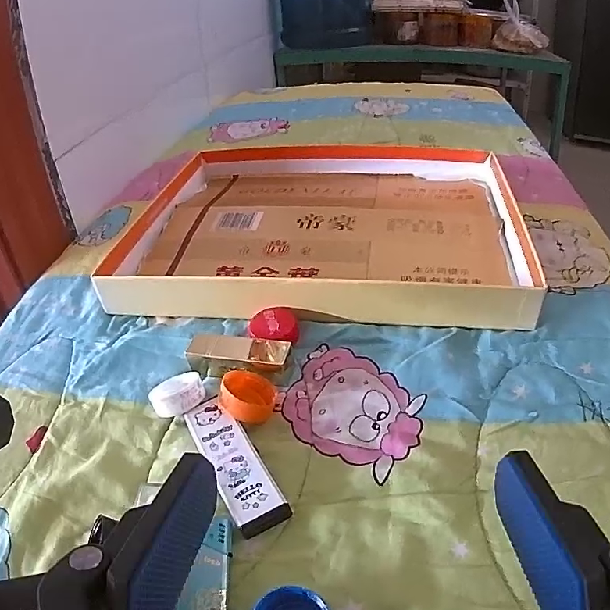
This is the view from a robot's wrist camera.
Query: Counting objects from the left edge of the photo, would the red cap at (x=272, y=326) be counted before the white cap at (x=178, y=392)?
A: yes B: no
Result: B
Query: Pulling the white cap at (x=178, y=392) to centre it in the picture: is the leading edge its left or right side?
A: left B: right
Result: B
